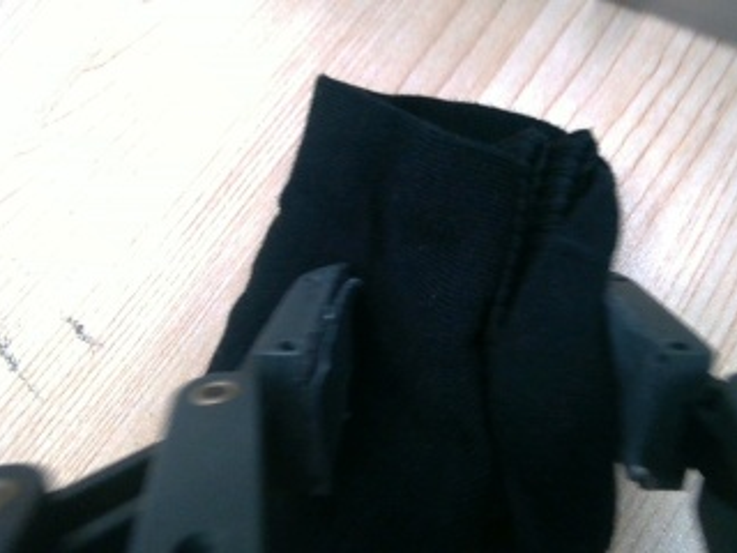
Input: Work out how far the spot at pixel 348,199 is from the camera's viewpoint.
[A] 30.5 cm
[B] 17.6 cm
[C] 52.9 cm
[D] 10.1 cm
Output: D
Input: Work out how far the spot at pixel 422,298 is from the camera's viewpoint.
[A] 9.3 cm
[B] 18.9 cm
Output: A
Input: Work out how far the spot at pixel 411,367 is from the camera's viewpoint.
[A] 18.1 cm
[B] 9.2 cm
Output: B
